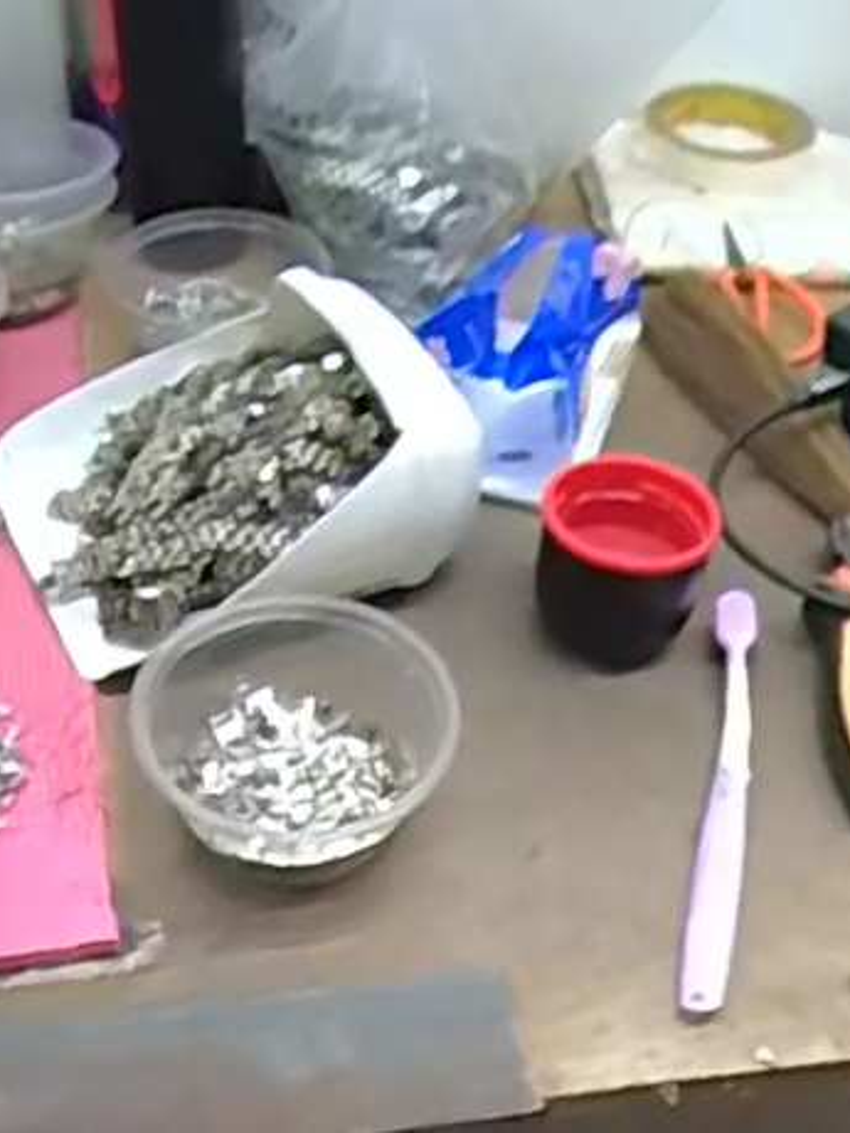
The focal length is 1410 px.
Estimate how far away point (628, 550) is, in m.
0.529
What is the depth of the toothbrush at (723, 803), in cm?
49.9
